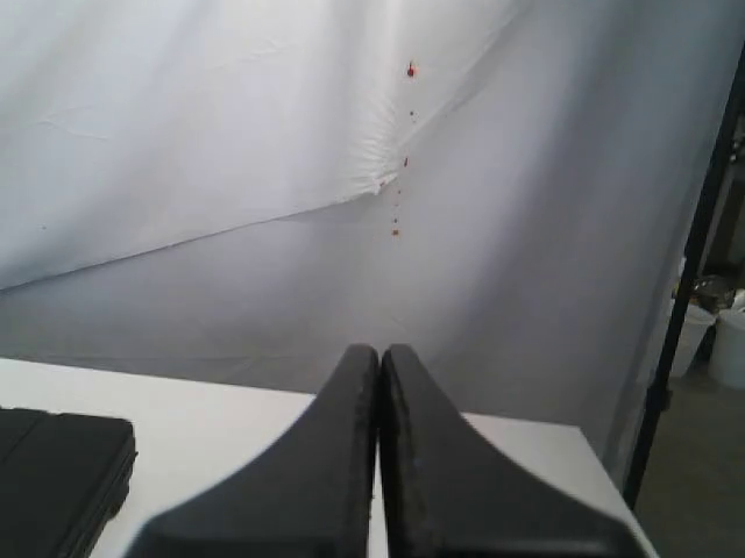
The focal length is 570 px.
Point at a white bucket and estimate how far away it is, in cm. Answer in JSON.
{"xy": [728, 357], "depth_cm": 271.6}
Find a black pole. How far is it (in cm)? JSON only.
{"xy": [658, 394], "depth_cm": 95.0}
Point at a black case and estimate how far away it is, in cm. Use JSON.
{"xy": [65, 464], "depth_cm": 43.8}
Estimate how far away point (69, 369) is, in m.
0.657
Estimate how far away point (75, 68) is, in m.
0.813
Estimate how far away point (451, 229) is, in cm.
92.7
